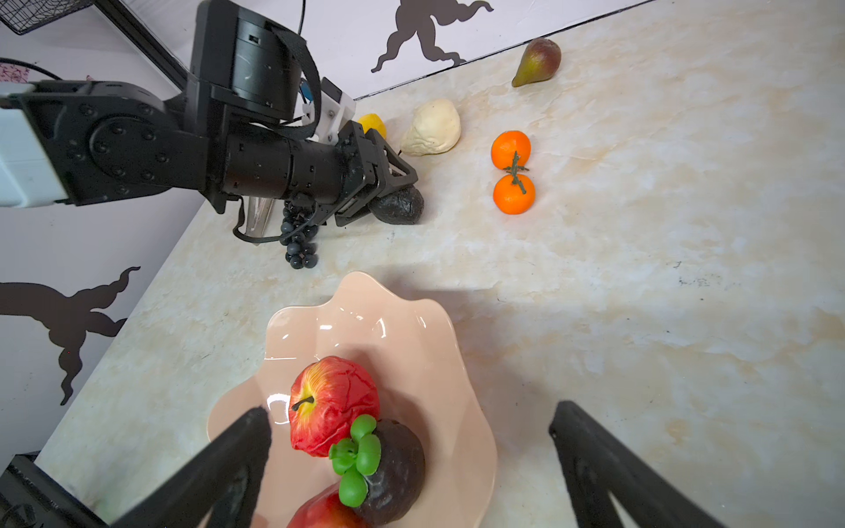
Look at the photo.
In the image, does the apple located at column 332, row 391 appear up or down from the dark bumpy avocado located at column 397, row 207?
[1] up [2] down
2

In the camera image, which side of the apple located at column 332, row 391 is the hand on: right or left?
[1] right [2] left
1

Which horizontal direction in the frame should the gripper slide to line up with the dark bumpy avocado located at column 397, row 207?
[1] left [2] right
1

If the robot picked up the apple located at column 332, row 391 and carried it to the dark bumpy avocado located at column 397, row 207, would that object end up farther from the camera or closer to it than where it started?
[1] closer [2] farther
2

